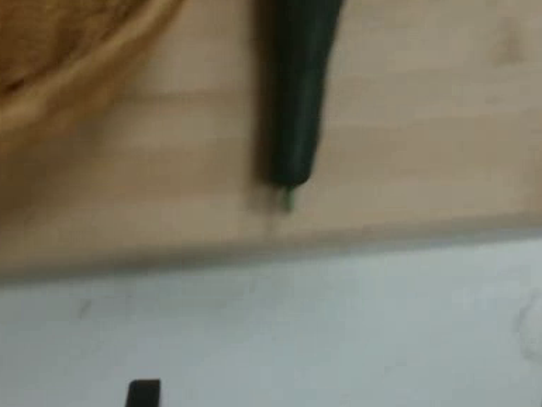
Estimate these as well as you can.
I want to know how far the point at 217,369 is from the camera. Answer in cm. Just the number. 34.0
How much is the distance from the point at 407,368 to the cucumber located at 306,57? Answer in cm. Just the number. 13.7
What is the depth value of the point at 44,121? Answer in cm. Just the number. 31.6
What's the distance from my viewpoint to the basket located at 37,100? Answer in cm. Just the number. 29.3
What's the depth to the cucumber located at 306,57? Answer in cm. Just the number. 36.9
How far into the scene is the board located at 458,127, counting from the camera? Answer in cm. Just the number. 38.8
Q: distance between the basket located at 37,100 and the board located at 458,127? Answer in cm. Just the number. 18.9
